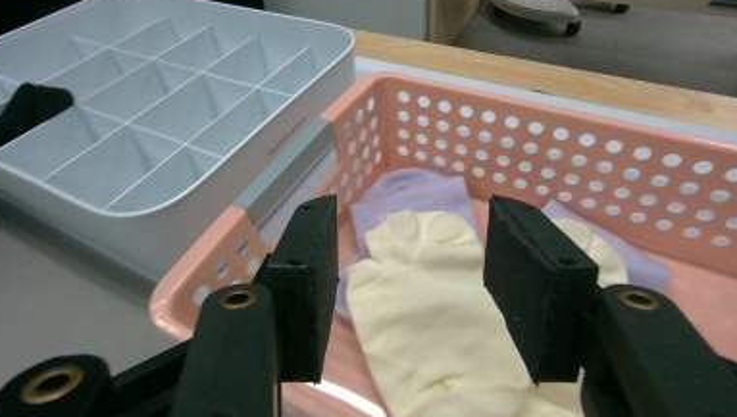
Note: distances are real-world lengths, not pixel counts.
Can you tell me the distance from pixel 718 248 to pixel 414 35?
1.42 meters

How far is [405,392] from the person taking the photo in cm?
20.6

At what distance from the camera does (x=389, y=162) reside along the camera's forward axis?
1.085ft

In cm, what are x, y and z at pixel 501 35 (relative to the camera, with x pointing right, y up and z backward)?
(54.9, 71.5, -169.7)

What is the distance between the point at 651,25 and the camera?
1.68m

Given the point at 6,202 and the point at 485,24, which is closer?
the point at 6,202

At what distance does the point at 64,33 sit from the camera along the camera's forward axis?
418mm

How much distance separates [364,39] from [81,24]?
1.020 ft

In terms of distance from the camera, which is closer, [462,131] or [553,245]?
[553,245]

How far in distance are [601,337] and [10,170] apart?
1.015ft

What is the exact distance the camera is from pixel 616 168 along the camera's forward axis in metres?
0.24

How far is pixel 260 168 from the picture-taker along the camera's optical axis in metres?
0.27

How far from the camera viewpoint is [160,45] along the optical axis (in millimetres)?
443

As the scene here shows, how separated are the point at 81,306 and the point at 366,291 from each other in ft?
0.61

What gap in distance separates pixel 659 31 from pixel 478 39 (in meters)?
0.73

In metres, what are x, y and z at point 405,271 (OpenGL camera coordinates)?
(0.022, -0.037, -0.246)

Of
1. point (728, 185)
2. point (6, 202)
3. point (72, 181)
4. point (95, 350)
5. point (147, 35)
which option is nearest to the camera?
point (728, 185)

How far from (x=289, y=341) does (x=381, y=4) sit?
158.8 cm

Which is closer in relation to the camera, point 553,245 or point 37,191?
point 553,245

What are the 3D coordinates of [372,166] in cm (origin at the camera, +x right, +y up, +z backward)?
(0.3, 3.2, -31.2)

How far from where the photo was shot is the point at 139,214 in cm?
21.5

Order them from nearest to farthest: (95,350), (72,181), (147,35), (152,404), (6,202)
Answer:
(152,404), (95,350), (72,181), (6,202), (147,35)

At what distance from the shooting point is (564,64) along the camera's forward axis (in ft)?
5.00
